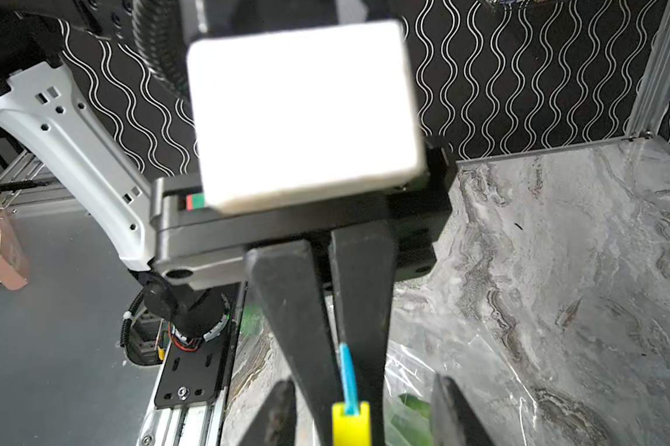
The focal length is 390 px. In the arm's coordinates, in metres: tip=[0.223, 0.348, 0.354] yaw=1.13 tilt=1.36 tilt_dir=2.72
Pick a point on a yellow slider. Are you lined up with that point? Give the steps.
Yellow slider: pixel (352, 439)
Spot straight below the gripper: (369, 403)
Error right in the picture ≈ -0.005 m
Error up in the picture ≈ -0.006 m
Picture right, in the arm's axes = (cos(yaw), sin(yaw)) = (cos(1.13), sin(1.13)) = (0.427, 0.904)
Picture up, in the arm's axes = (-sin(yaw), cos(yaw)) = (-0.904, 0.427)
Move = error right × picture right + error up × picture up = -0.005 × (0.427, 0.904) + (-0.006) × (-0.904, 0.427) = (0.003, -0.007) m
Target = tip + move = (0.223, 0.348) + (0.003, -0.007) = (0.226, 0.341) m
Length of the move = √(0.003² + (-0.007)²) = 0.008 m
Lined up (within 0.02 m)? 0.008 < 0.02, so yes
